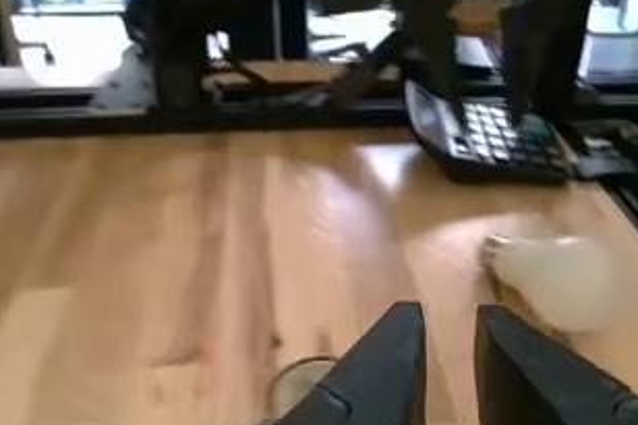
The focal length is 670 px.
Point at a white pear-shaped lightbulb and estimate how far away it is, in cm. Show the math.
Pixel: (558, 270)
Edge pixels: (504, 284), (618, 284)
Apparent span = 618 - 504 = 114 px
Actual span ≈ 7.6 cm
Distance = focal length · actual span / apparent span = 670 · 7.6 / 114 = 44.7 cm
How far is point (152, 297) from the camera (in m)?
0.421
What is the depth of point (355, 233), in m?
0.486
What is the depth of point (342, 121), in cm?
61.9
